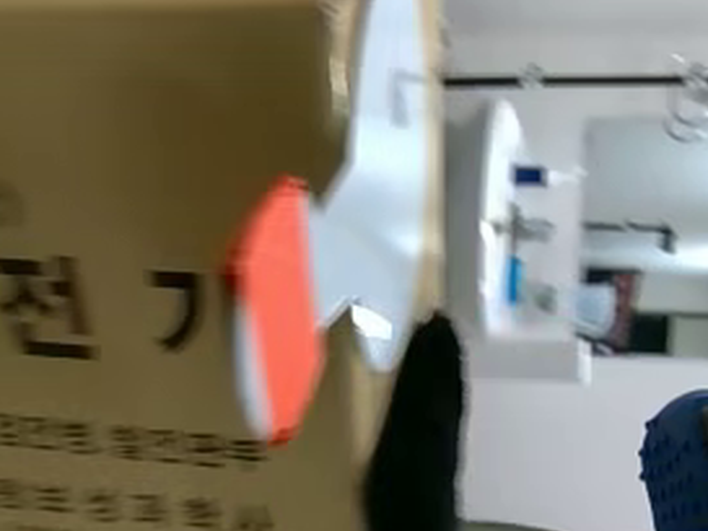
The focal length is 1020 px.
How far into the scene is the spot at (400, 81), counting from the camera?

around 18.5 cm

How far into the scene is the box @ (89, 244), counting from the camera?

around 16.2 cm

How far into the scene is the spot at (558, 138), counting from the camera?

around 265.4 cm

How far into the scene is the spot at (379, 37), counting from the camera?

around 16.5 cm

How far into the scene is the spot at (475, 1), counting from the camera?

around 245.5 cm

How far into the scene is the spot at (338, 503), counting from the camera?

around 17.5 cm

